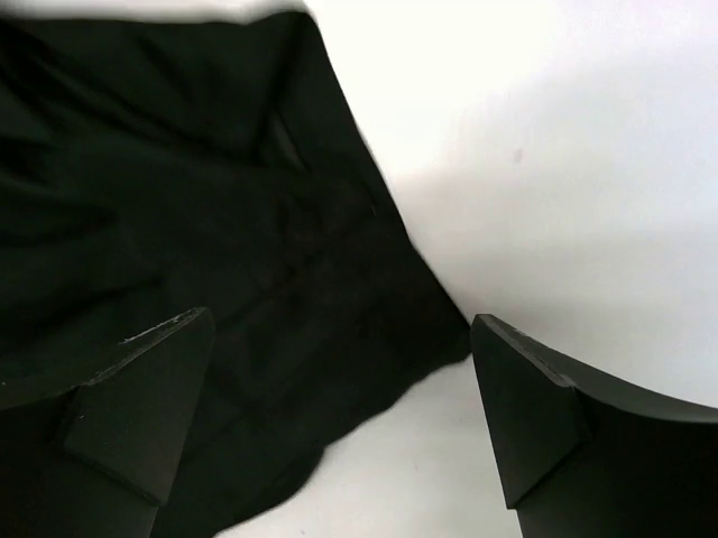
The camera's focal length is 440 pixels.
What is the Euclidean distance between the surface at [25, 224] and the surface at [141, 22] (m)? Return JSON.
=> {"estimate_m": 0.164}
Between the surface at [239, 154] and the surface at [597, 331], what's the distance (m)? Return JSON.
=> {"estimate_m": 0.252}
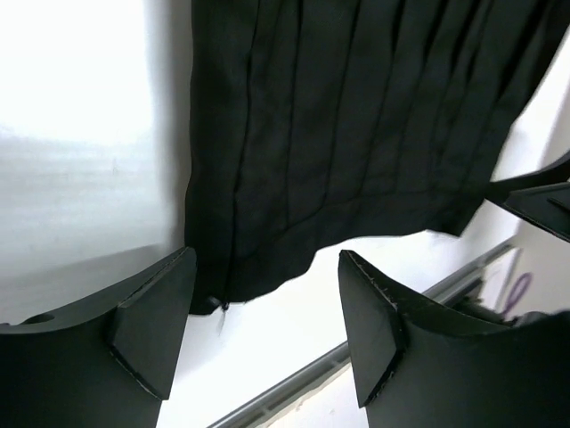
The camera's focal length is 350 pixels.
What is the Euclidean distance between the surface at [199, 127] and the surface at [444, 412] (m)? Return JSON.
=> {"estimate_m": 0.129}
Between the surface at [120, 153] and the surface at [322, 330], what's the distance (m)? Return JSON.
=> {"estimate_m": 0.218}
